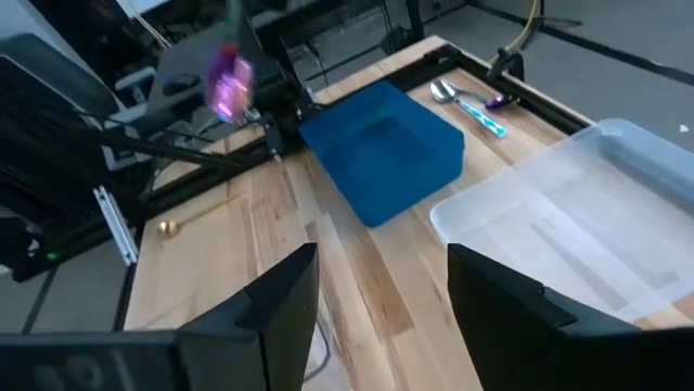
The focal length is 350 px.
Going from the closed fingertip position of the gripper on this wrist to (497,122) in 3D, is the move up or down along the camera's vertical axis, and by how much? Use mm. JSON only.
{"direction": "up", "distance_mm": 138}

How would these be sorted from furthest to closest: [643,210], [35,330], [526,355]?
1. [35,330]
2. [643,210]
3. [526,355]

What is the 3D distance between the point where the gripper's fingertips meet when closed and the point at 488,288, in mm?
37

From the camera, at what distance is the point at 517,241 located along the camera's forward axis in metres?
0.419

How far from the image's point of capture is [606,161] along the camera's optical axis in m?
0.443

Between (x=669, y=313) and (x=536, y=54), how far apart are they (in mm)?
2321

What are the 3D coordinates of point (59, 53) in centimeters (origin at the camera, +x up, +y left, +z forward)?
(76.1, 158.4, 187.2)

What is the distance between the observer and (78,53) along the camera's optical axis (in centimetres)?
288.9

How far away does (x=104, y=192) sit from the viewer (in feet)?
2.142

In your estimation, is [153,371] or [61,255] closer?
[153,371]

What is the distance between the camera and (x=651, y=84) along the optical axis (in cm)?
172.4

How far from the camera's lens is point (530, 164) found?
420mm

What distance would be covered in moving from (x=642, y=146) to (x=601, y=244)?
0.125 m

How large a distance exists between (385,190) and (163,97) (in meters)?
0.877

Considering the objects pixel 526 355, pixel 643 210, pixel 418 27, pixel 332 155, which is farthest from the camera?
pixel 418 27

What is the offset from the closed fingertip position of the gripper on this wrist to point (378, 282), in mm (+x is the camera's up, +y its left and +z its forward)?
(-92, -22, 336)

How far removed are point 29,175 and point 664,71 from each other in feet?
12.239

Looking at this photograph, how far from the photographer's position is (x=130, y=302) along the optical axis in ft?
1.871

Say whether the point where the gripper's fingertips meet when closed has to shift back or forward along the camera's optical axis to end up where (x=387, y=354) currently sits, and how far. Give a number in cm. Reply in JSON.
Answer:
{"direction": "forward", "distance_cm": 27.1}

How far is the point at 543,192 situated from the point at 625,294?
0.150 metres

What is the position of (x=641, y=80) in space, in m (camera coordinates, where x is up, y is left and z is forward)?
(0.580, -1.460, 1.763)

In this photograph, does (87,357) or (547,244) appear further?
(547,244)

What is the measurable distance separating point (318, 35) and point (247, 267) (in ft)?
10.627

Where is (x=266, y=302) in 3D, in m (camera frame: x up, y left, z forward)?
(-0.021, 0.017, 0.068)

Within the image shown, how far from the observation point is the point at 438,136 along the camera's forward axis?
540 millimetres

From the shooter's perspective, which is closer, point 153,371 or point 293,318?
point 153,371

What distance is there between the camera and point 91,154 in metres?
0.620
